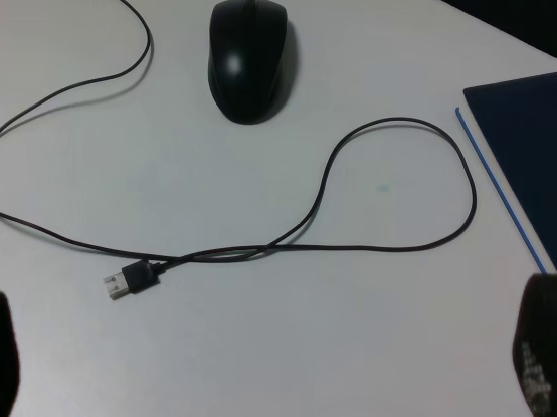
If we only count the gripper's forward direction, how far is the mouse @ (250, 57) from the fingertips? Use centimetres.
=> 30.4 cm ahead.
